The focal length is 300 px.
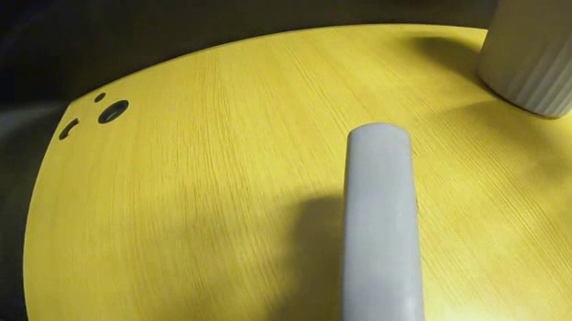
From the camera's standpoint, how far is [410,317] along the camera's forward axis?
8.5 cm

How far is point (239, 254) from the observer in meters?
0.214

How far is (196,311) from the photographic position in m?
0.185

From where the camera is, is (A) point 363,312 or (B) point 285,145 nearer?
(A) point 363,312

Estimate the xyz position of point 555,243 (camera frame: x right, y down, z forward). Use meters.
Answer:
(0.252, 0.080, 0.181)

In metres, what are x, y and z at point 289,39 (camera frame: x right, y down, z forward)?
(-0.010, -0.238, 0.476)

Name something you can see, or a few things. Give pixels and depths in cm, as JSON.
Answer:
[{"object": "broom", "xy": [382, 246], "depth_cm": 10.5}, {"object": "bin", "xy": [554, 40], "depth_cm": 22.7}, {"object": "bench", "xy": [209, 201], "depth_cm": 25.2}]

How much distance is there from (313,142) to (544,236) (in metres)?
0.254

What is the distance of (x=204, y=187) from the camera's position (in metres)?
0.264

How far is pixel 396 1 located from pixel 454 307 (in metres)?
0.554

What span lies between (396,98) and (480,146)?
4.78 inches

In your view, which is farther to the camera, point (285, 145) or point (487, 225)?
point (285, 145)

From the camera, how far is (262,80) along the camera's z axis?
1.254 feet

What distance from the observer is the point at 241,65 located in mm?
418

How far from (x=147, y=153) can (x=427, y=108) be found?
32.8 centimetres

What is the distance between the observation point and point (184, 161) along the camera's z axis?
0.291m

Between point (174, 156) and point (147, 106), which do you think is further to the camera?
point (147, 106)

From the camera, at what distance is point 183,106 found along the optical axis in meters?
0.361
